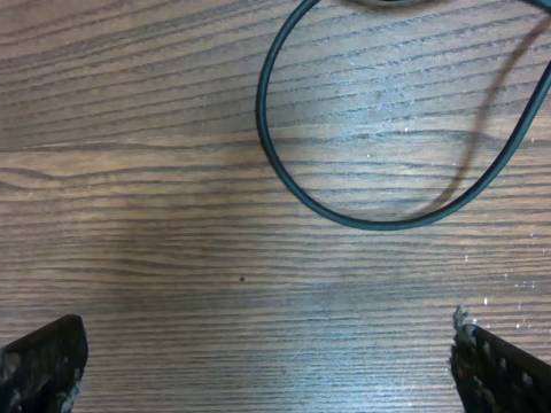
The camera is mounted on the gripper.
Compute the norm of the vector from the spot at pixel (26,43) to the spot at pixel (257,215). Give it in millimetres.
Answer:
128 millimetres
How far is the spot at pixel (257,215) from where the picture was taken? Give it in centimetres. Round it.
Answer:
17 centimetres
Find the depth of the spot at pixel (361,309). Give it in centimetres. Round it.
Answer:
17 centimetres
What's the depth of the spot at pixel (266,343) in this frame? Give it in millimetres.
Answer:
178 millimetres
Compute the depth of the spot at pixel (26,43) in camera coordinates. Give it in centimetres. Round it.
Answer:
16 centimetres
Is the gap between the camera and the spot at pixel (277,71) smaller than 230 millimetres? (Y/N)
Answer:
Y
